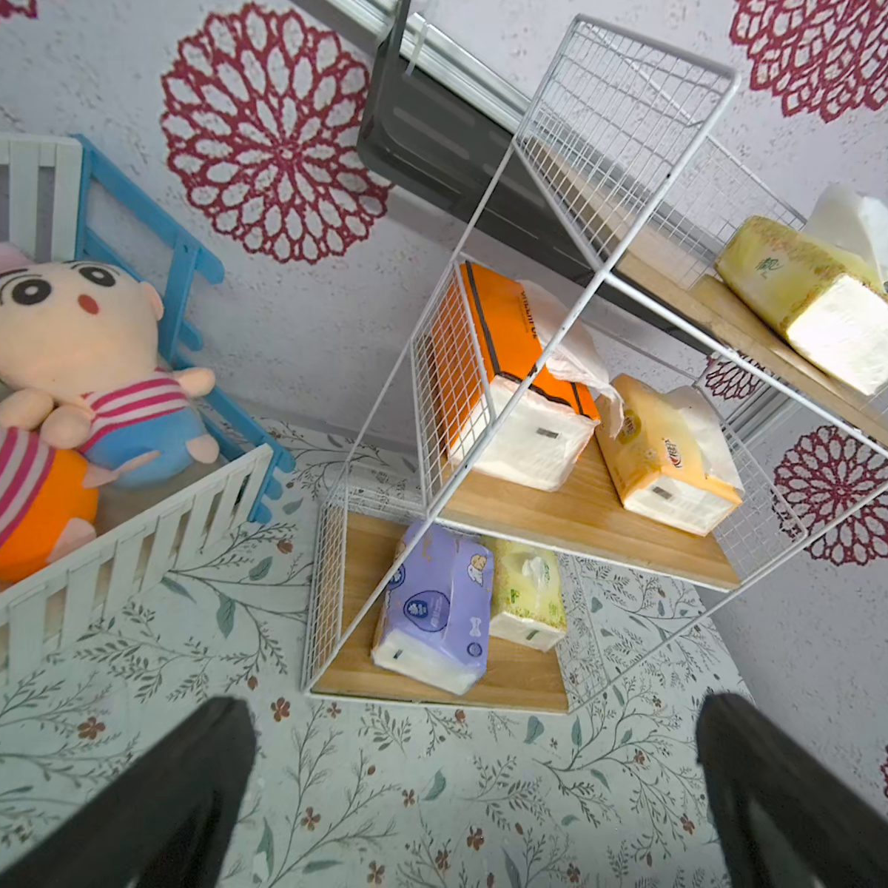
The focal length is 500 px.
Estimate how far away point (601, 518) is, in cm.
38.5
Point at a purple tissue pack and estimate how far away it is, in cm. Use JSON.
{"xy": [431, 630], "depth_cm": 45.5}
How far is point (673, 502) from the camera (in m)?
0.410
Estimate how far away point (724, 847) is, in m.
0.087
